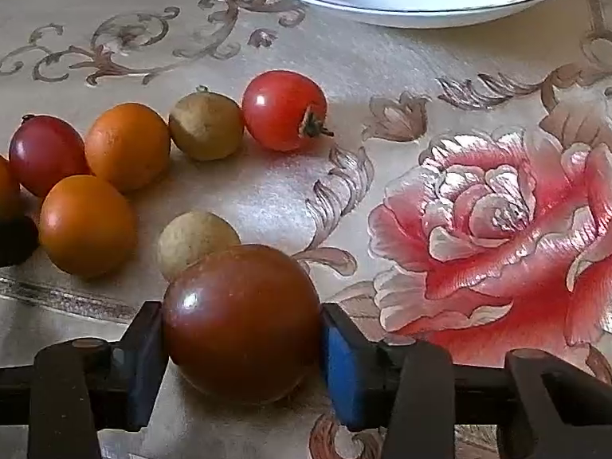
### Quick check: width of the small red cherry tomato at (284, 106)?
0.029 m

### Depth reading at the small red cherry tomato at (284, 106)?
0.199 m

